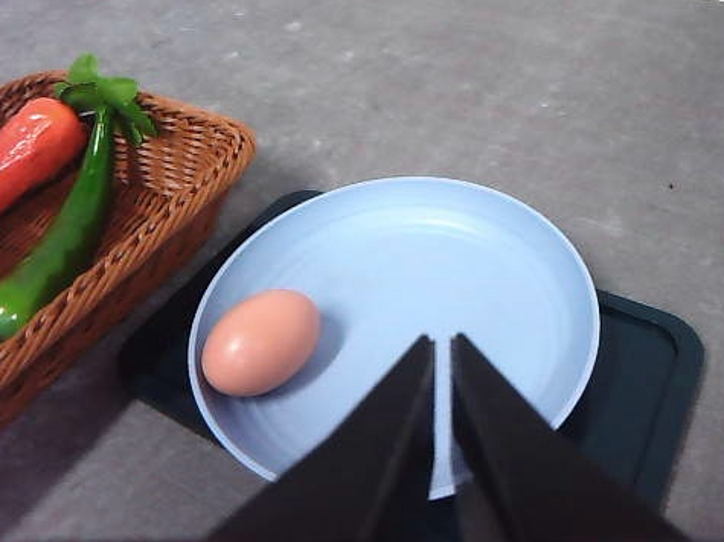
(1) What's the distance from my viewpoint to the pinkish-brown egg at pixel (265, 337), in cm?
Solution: about 31.3 centimeters
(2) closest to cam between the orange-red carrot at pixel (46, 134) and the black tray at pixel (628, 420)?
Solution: the black tray
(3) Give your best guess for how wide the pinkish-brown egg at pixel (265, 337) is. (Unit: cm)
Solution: about 5.7 centimeters
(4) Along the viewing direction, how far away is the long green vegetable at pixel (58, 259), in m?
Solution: about 0.366 meters
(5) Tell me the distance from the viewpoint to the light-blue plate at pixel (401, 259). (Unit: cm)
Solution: about 39.4 centimeters
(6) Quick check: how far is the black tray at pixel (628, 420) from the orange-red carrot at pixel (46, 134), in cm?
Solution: about 36.4 centimeters
